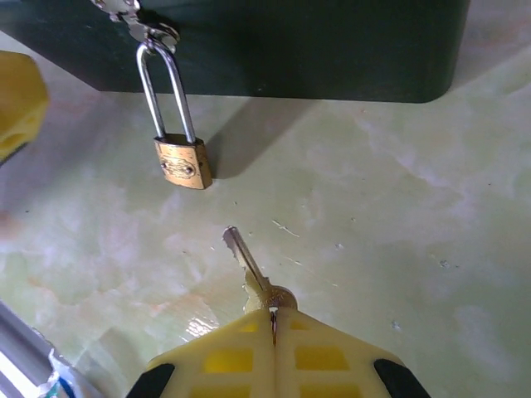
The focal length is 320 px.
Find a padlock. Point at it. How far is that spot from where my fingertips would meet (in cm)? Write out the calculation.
Where the fingertips would meet: pixel (273, 325), depth ≈ 9.3 cm
Padlock: pixel (181, 152), depth ≈ 16.4 cm
Ahead = object depth - fingertip depth = 16.4 - 9.3 = 7.1 cm
Right of the fingertips ≈ -4.6 cm
Down from the fingertips ≈ -6.0 cm
Straight-line distance = √(ahead² + right² + down²) = √(7.1² + (-4.6)² + (-6.0)²) = 10.4 cm
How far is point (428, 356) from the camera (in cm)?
12.3
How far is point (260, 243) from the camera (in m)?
0.161
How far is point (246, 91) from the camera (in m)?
0.178
